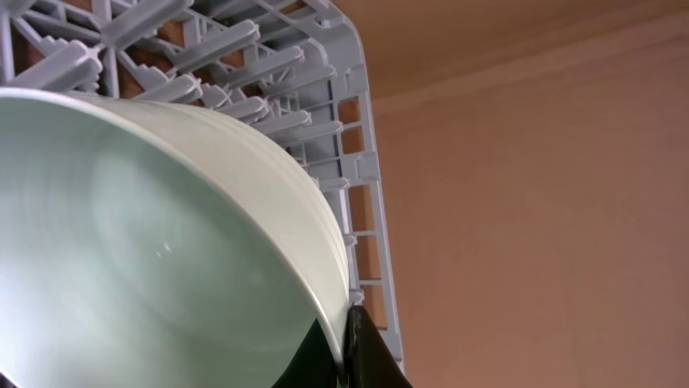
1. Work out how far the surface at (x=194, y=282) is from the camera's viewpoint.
136 millimeters.
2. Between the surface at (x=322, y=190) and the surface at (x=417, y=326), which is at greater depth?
The surface at (x=417, y=326).
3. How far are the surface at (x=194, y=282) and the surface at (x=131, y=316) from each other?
25 millimeters.
